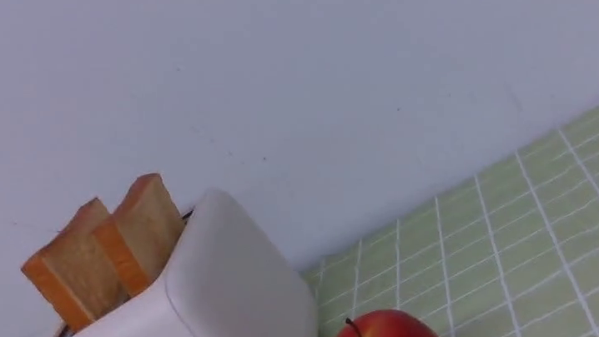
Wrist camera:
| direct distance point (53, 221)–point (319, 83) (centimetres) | 34.4 |
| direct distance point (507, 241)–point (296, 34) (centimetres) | 30.4 |
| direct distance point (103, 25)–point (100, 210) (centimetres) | 26.0 |
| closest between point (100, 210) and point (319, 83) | point (100, 210) |
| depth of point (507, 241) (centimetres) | 62.6 |
